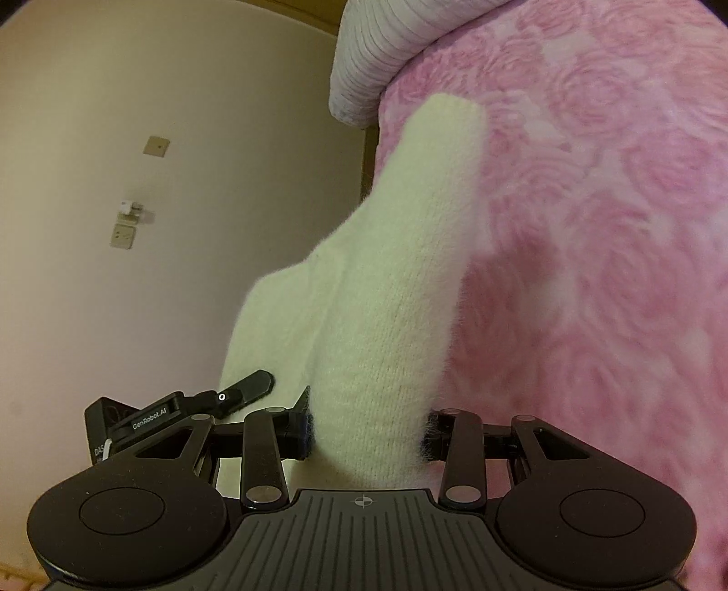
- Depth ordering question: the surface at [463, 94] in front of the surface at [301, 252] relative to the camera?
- yes
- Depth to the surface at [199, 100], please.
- 115.5 centimetres
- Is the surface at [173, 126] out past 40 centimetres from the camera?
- yes
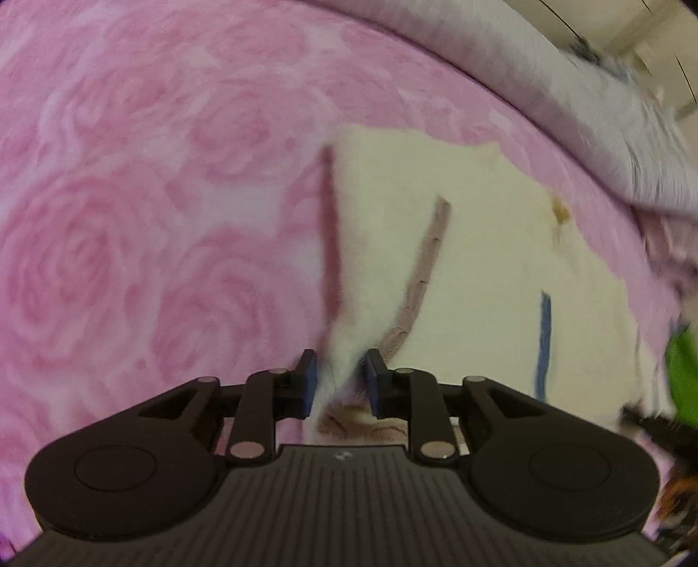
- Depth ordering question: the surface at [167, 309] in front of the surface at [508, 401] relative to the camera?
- no
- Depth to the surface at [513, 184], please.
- 31.1 centimetres
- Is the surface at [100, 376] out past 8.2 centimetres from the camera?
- yes
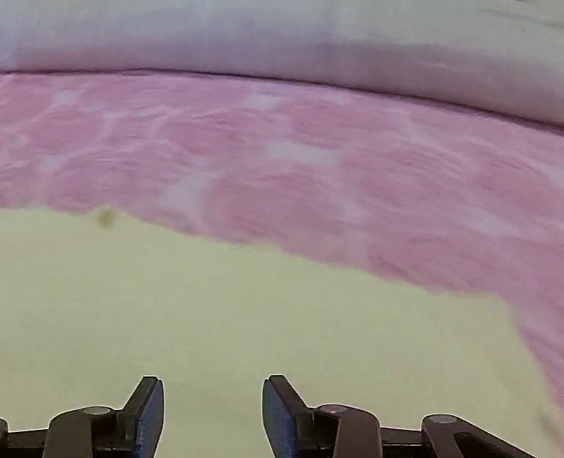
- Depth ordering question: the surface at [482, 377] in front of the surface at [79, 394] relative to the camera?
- no
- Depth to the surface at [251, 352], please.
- 24.5 centimetres
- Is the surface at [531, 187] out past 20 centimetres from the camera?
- yes
